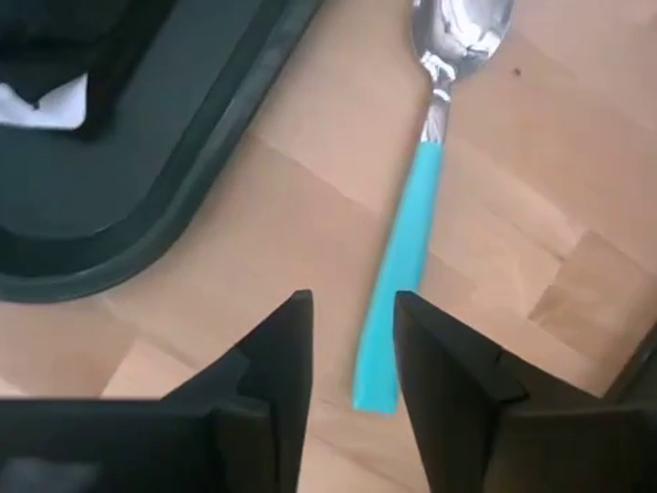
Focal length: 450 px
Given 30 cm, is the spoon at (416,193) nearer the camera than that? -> Yes.
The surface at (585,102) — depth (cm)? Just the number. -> 16.0
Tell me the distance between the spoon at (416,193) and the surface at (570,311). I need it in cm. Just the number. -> 7.1
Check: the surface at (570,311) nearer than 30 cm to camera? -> Yes.
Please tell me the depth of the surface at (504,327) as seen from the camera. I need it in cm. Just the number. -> 16.2
